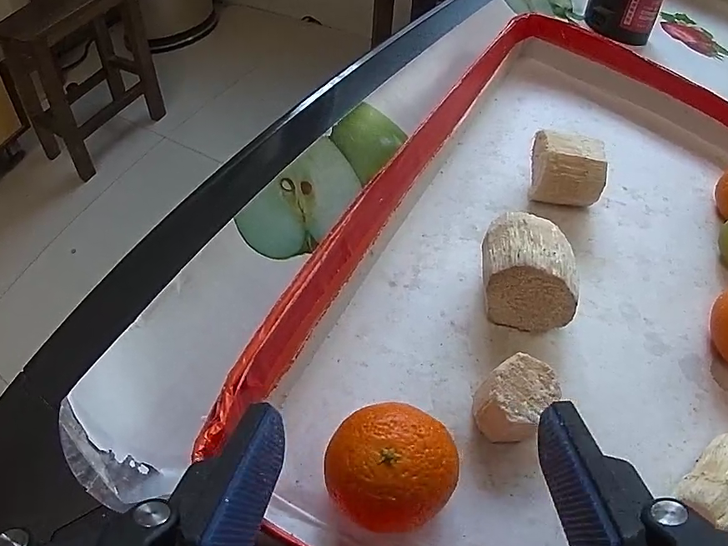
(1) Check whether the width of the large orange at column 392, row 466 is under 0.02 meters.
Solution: No
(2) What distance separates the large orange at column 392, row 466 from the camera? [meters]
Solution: 0.122 meters
